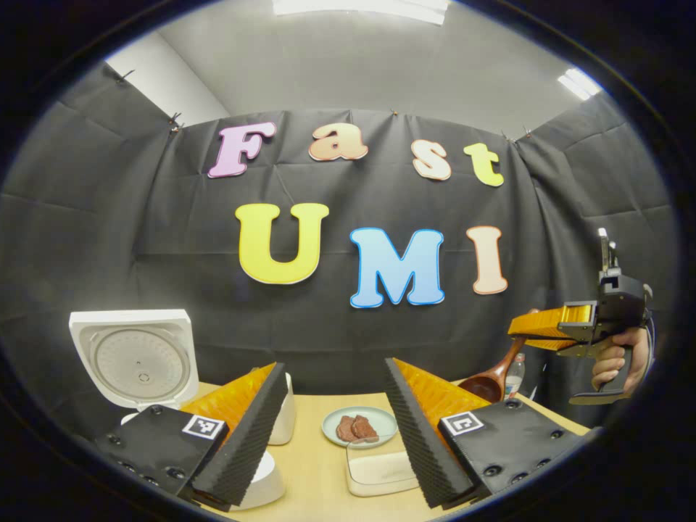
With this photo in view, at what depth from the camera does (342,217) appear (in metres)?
0.85

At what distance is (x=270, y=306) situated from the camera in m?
0.79

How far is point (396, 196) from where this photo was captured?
0.85 m

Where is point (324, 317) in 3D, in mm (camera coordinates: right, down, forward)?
(-83, 232, 802)

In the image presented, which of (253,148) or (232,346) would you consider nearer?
(232,346)

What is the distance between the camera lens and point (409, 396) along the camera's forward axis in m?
0.10

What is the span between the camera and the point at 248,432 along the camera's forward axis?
6.2 centimetres

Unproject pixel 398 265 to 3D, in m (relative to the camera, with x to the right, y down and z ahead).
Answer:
(0.184, 0.019, 0.827)

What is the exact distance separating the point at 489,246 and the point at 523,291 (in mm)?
244

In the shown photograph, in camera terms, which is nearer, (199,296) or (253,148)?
(199,296)

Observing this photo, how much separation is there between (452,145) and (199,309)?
4.451 feet

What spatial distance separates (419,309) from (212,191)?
1.00m

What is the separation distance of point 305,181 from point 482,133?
931mm

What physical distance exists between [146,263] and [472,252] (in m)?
1.36

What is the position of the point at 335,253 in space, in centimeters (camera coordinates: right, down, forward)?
(-4.5, -3.1, 82.5)

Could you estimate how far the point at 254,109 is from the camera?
191.0 cm

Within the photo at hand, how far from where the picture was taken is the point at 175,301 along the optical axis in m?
0.73

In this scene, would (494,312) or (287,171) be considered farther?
(287,171)

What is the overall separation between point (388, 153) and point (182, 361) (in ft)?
3.48

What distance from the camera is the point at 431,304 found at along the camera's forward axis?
0.81 m

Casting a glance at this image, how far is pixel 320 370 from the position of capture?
0.78 meters
